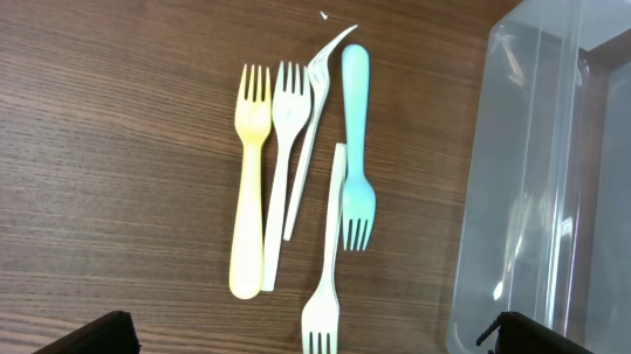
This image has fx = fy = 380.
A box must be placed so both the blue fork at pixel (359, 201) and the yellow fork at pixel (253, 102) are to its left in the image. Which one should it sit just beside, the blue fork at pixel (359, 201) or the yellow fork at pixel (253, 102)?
the blue fork
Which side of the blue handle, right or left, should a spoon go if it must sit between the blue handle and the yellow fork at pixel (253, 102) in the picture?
left
